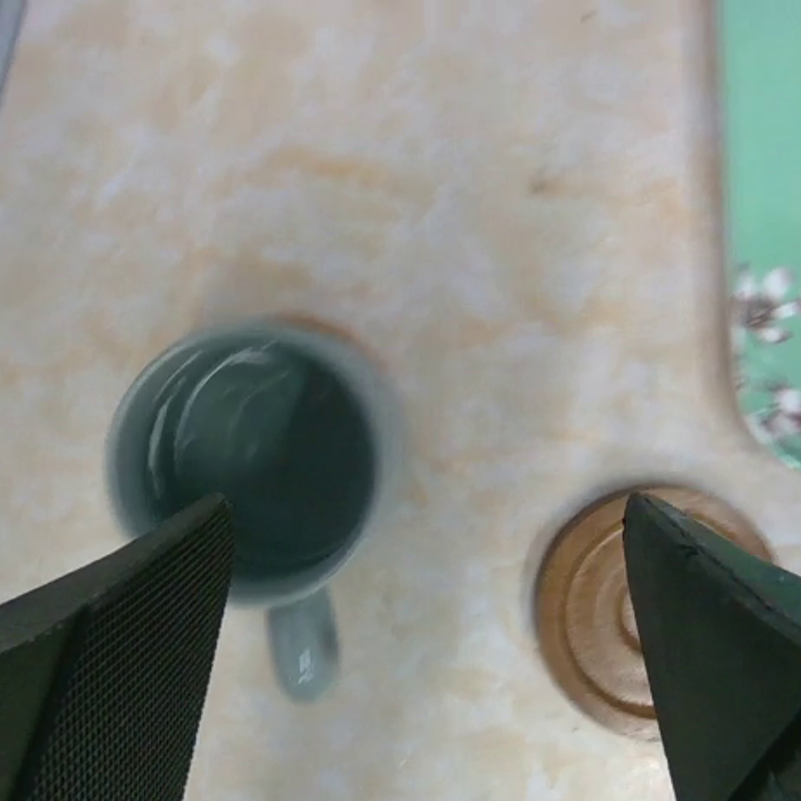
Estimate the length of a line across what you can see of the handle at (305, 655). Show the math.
Actual size ≈ 3.6 cm
Endpoints: (298, 600), (311, 701)
Size in the image = √((311 - 298)² + (701 - 600)²) = 102 px
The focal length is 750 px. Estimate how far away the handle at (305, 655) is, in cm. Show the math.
Distance = focal length × actual size / size in the image = 750 × 3.6 / 102 = 26.5 cm
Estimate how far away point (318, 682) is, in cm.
25.5
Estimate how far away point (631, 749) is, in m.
0.331
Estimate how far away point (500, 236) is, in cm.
33.0
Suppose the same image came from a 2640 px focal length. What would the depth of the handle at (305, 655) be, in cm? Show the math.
Distance = focal length × actual size / size in the image = 2640 × 3.6 / 102 = 93.2 cm
